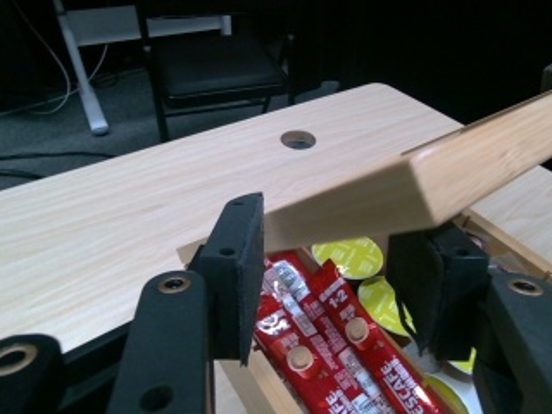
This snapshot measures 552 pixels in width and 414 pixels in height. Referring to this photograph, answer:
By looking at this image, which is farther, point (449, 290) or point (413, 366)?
point (413, 366)

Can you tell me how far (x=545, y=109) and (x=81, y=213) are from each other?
0.41 meters

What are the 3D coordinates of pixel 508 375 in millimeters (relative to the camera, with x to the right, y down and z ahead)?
(42, 31, 65)

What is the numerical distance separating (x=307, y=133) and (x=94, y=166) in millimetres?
282

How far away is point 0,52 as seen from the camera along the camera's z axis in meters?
1.52

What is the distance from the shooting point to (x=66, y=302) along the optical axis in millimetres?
324

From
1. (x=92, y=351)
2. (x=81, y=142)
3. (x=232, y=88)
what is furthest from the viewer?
(x=81, y=142)

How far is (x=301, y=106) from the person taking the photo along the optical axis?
0.60 metres

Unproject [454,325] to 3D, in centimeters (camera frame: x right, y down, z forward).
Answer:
(3.7, 2.5, 7.6)

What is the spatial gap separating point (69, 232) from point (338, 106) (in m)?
0.42

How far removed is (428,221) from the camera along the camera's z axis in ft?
0.24

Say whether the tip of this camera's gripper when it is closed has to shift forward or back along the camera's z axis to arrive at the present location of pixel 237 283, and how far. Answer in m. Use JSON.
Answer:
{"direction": "back", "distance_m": 0.037}

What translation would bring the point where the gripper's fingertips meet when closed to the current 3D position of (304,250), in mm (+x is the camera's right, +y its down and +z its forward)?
(5, 25, 162)

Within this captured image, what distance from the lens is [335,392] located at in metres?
0.20

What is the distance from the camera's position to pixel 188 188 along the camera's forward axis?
43.8 centimetres

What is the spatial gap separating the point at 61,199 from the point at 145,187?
0.09 meters

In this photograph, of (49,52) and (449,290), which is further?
(49,52)

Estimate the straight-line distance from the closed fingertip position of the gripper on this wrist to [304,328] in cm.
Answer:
13.8

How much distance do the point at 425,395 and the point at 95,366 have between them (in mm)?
193

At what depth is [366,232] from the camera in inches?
3.44

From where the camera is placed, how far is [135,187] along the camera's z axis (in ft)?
1.44

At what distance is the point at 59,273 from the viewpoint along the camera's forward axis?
0.35 meters

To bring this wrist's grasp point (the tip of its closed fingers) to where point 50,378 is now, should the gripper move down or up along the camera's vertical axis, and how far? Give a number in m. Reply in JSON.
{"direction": "down", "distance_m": 0.018}

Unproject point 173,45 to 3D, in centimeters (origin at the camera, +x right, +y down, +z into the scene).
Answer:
(-35.9, -56.8, 133.4)

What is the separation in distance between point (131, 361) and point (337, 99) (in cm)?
61.6

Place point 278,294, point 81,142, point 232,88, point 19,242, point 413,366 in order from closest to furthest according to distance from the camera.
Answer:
1. point 413,366
2. point 278,294
3. point 19,242
4. point 232,88
5. point 81,142

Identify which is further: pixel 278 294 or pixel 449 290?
pixel 278 294
